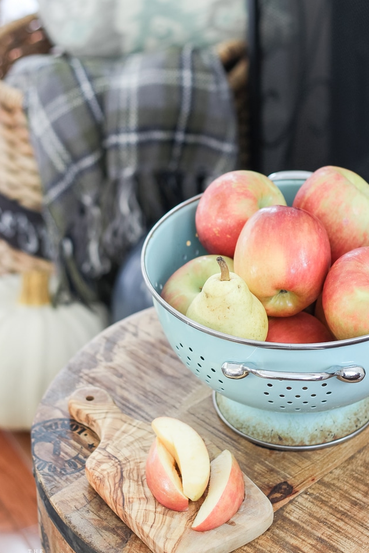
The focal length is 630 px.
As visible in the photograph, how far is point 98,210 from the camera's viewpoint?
54.1 inches

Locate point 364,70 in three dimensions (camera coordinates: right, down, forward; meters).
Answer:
(0.35, -0.40, 1.25)

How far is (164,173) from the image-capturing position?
141 cm

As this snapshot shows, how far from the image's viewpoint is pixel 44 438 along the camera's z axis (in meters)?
0.67

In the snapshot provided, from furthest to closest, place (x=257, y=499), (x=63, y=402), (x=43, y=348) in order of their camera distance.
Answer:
(x=43, y=348), (x=63, y=402), (x=257, y=499)

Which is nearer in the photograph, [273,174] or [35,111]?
[273,174]

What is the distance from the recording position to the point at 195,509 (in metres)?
0.55

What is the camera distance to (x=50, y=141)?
1.31m

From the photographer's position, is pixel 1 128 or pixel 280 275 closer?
pixel 280 275

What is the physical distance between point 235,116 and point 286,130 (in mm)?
132

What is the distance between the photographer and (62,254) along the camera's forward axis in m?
1.37

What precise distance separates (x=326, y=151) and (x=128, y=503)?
1044mm

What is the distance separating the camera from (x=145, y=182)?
1.39 metres

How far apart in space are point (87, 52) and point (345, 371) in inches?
45.3

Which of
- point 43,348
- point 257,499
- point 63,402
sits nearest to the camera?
point 257,499

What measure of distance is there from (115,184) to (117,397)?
2.46ft

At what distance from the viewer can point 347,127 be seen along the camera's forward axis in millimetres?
1334

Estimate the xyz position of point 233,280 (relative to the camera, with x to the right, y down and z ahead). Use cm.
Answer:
(4, 0, 55)

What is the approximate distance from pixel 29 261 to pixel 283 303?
1.08m

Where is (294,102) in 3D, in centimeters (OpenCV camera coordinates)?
(25, -39, 143)

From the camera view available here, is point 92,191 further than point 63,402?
Yes

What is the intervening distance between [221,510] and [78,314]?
35.4 inches

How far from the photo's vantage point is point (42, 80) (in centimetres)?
135
